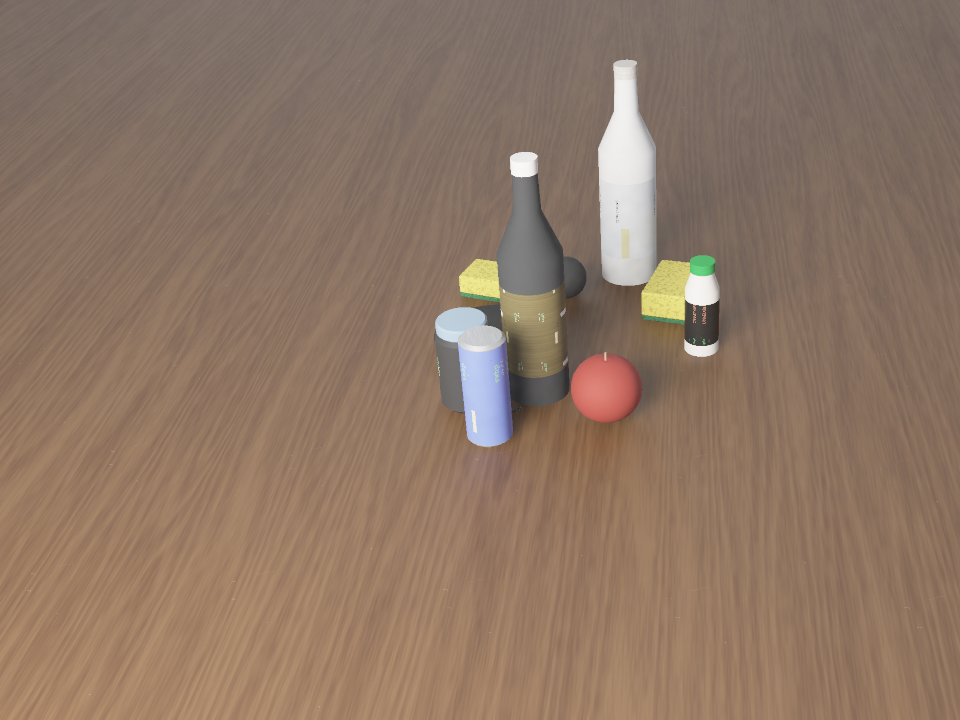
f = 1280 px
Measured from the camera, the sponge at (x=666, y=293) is 5 feet away.
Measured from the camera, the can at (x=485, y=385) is 5 feet away.
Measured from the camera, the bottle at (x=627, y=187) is 6 feet away.
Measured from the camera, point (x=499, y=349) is 5 feet away.
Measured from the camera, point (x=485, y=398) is 5 feet away.
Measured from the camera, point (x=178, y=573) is 4 feet away.
